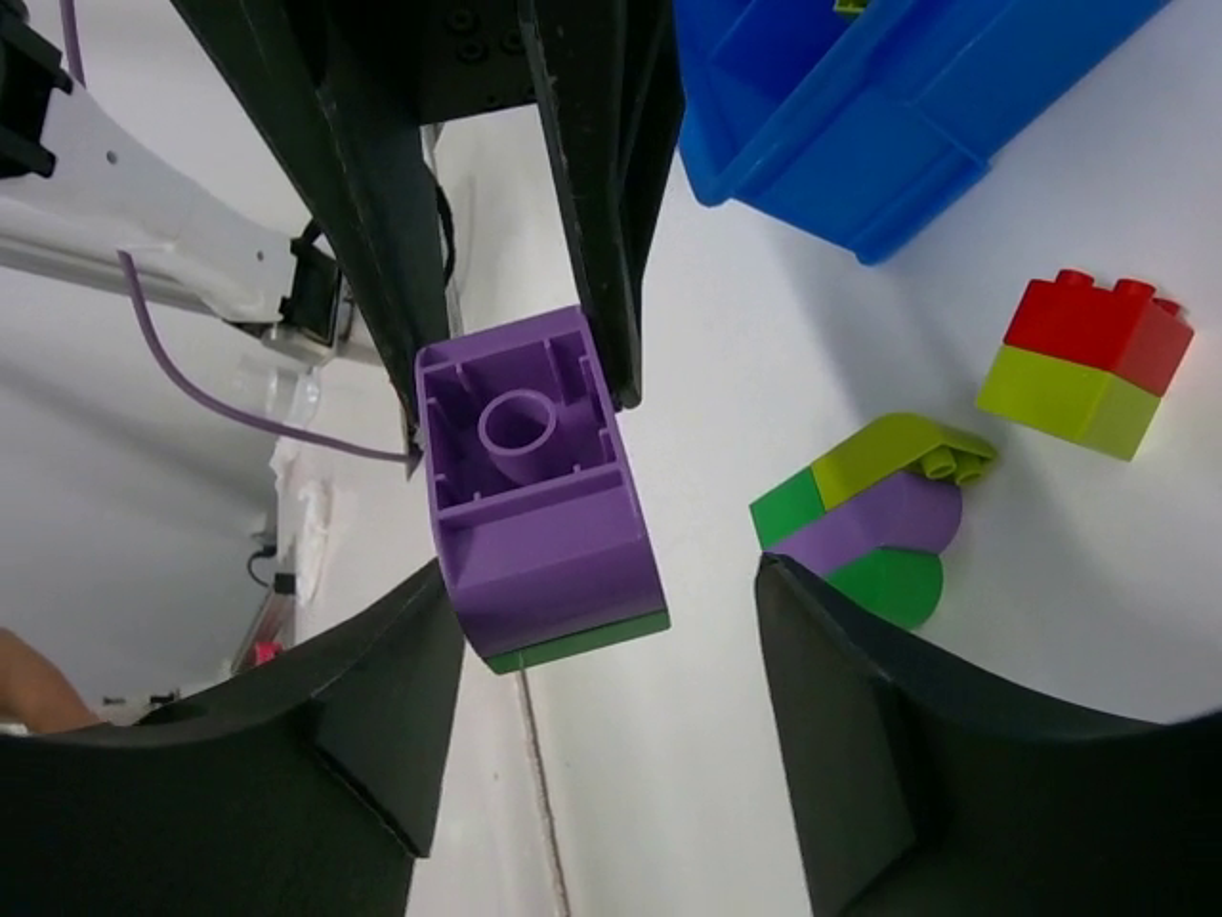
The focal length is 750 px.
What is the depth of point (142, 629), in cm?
164.3
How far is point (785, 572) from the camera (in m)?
0.133
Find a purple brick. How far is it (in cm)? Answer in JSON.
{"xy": [545, 553], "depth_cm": 11.5}
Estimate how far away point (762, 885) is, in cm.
28.8
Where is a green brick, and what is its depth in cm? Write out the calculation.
Location: (791, 505)
Endpoints: (773, 489), (797, 528)
Size in pixels = √((797 − 773)² + (528 − 489)²) = 46 px
True size ≈ 1.7 cm
Distance = focal length × true size / size in pixels = 750 × 1.7 / 46 = 27.7 cm
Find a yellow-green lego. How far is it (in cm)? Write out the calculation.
Location: (1083, 405)
Endpoints: (989, 371), (1147, 427)
Size in pixels = √((1147 − 989)² + (427 − 371)²) = 168 px
True size ≈ 4.3 cm
Distance = focal length × true size / size in pixels = 750 × 4.3 / 168 = 19.2 cm
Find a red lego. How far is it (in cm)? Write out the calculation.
Location: (1127, 333)
Endpoints: (1088, 366), (1117, 282)
Size in pixels = √((1117 − 1088)² + (366 − 282)²) = 89 px
True size ≈ 2.3 cm
Distance = focal length × true size / size in pixels = 750 × 2.3 / 89 = 19.4 cm
